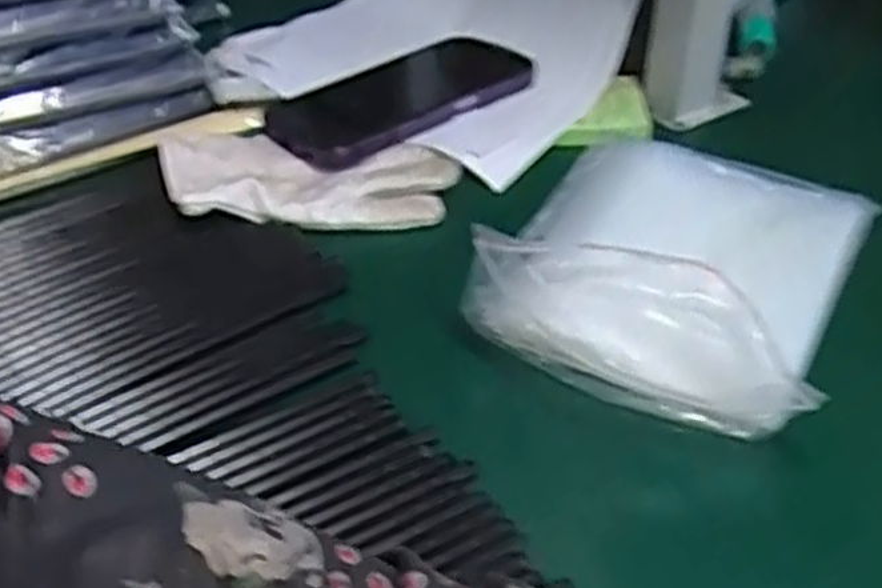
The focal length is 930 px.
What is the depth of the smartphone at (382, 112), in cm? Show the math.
Edges: (280, 146), (524, 56)
Physical size across the line of sight ≈ 16.1 cm
Size in pixels = sqrt((524 - 280)^2 + (146 - 56)^2) = 260 px
Distance from the camera = focal length * physical size / size in pixels = 930 * 16.1 / 260 = 57.6 cm
